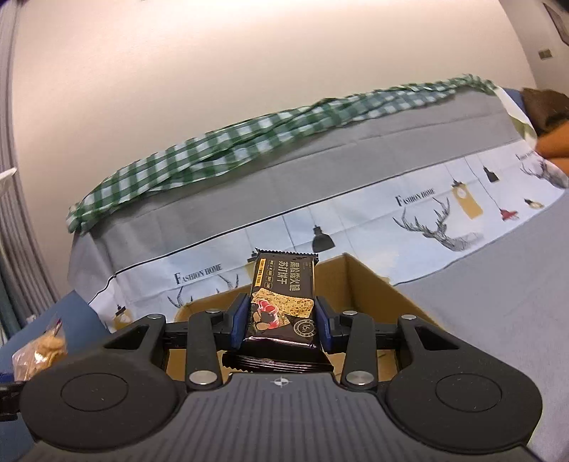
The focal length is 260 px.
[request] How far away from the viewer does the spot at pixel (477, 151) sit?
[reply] 0.684 meters
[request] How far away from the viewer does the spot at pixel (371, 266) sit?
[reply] 0.594 meters
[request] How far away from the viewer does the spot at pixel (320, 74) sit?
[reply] 0.776 meters
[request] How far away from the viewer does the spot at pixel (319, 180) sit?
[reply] 0.674 meters
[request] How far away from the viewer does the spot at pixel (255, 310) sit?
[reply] 0.133 meters
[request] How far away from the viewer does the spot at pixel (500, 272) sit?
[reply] 0.383 meters
